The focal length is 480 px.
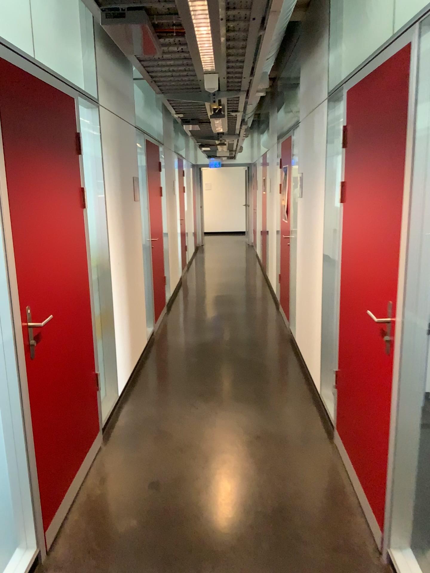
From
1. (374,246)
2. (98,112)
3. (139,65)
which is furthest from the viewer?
(98,112)

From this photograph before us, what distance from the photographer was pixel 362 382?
2.37m

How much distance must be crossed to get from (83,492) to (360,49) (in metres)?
3.07

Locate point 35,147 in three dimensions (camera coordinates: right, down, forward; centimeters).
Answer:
(-78, -58, 208)

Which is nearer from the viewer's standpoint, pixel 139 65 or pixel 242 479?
pixel 242 479

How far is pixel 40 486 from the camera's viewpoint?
2078mm

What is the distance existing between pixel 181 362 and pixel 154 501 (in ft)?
6.45

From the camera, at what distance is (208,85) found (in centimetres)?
342

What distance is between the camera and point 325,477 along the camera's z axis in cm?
267

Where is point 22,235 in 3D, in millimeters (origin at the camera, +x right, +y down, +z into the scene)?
(-764, -180, 1905)

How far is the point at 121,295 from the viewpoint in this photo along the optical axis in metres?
3.65

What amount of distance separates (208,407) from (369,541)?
1572mm

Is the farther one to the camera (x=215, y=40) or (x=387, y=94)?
(x=215, y=40)

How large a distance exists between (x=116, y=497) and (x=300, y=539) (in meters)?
0.97

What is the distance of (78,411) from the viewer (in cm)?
267

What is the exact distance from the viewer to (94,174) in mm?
3092

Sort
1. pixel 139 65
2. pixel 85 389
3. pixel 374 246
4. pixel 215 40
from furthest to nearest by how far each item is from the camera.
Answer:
pixel 139 65
pixel 85 389
pixel 215 40
pixel 374 246

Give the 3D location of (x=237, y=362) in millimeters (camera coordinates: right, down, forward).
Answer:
(215, 760, 4406)

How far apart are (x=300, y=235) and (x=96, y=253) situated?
2.13 m

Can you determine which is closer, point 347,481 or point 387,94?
point 387,94

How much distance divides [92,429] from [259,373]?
1678 millimetres

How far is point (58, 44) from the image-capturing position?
120 inches

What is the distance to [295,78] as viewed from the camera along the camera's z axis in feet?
14.2
